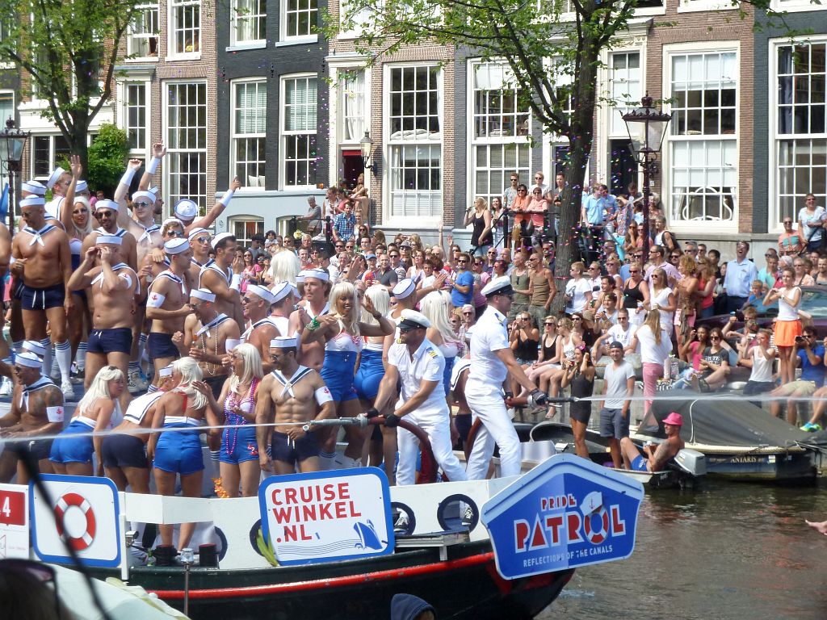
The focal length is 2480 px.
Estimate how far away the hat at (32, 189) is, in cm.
2280.0
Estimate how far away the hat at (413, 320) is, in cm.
1940.0
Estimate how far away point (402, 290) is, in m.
21.450
